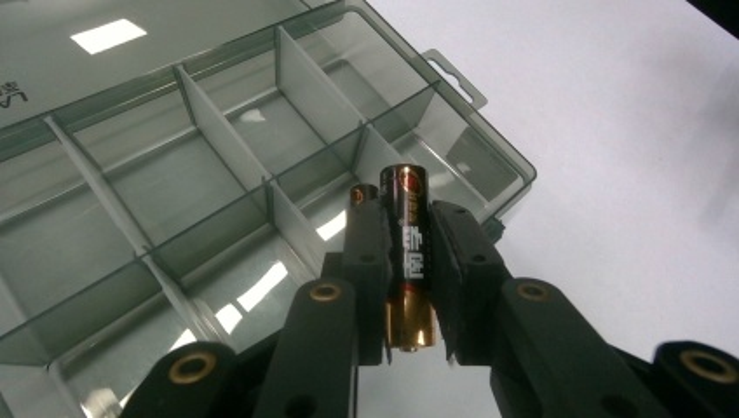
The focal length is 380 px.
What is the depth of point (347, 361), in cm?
5.4
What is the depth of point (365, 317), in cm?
7.6
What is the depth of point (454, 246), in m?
0.081
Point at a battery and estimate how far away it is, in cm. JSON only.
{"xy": [403, 180], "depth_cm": 10.9}
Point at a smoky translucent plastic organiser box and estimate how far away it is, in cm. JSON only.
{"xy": [178, 180], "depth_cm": 17.4}
